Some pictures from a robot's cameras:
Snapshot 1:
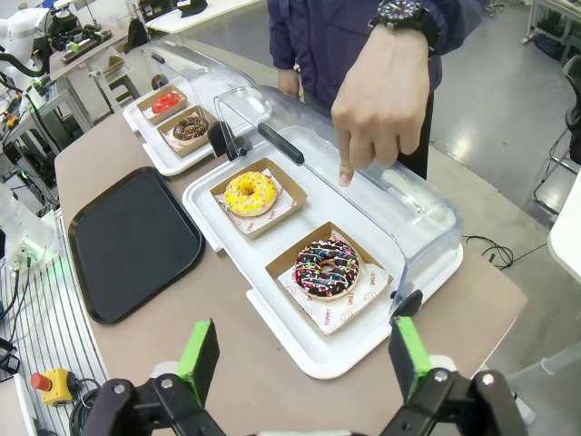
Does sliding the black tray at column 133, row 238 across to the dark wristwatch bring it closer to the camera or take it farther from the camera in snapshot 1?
Closer
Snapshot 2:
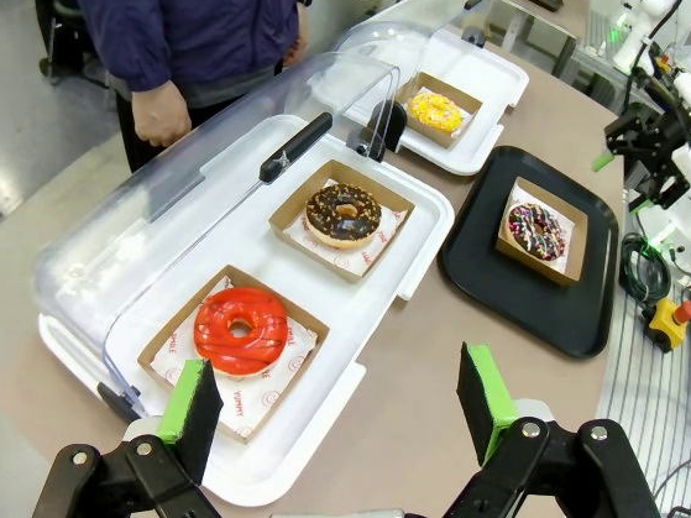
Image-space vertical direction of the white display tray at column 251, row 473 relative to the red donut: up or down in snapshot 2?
Down
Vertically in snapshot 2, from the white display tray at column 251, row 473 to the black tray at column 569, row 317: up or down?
Up
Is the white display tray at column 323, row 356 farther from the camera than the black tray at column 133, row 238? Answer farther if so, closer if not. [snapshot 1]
Closer
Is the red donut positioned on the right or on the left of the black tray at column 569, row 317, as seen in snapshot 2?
Left
